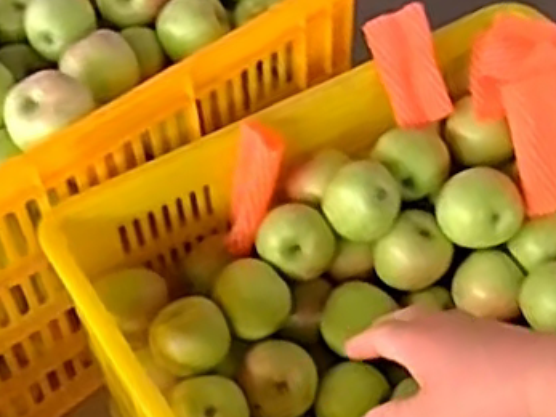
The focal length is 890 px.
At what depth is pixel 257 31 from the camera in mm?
821

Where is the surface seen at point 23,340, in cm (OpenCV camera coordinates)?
(-22.9, 12.0, 82.1)

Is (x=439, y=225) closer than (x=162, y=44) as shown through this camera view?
Yes

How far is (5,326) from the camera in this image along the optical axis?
0.794 meters

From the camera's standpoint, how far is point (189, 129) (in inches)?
32.11

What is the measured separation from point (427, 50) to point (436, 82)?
1.19 inches

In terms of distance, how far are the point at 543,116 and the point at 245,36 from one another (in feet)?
0.900

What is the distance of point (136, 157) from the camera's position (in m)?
0.789

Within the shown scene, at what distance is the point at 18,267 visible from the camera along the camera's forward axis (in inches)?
29.96

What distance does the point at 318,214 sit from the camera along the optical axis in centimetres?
76.2

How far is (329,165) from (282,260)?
9.8 cm

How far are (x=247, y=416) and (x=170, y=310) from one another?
108 mm

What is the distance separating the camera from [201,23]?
32.95 inches

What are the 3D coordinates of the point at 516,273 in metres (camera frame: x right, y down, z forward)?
(0.206, 0.056, 0.759)

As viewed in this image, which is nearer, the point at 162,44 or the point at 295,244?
the point at 295,244

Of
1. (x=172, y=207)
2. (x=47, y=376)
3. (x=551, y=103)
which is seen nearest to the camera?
(x=551, y=103)

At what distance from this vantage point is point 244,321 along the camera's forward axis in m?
0.755

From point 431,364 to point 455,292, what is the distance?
332mm

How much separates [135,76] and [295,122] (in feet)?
0.484

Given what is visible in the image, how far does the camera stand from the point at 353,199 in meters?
0.749

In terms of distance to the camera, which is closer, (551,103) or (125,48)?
(551,103)

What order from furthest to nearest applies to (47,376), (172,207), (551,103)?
1. (47,376)
2. (172,207)
3. (551,103)

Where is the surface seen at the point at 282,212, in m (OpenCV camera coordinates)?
(0.005, 0.004, 0.767)
